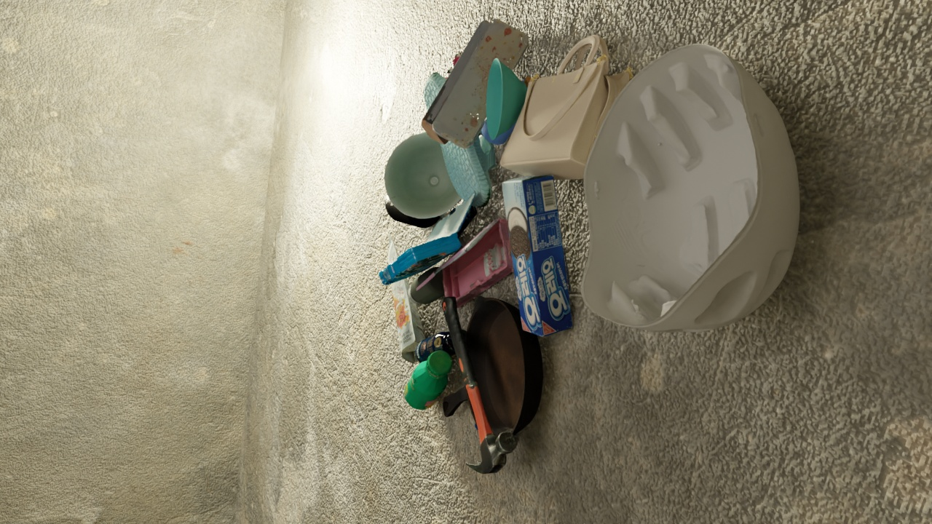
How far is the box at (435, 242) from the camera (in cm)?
123.5
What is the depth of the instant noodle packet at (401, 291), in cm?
144.7
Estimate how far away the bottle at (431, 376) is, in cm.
125.5
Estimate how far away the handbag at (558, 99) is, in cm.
93.0
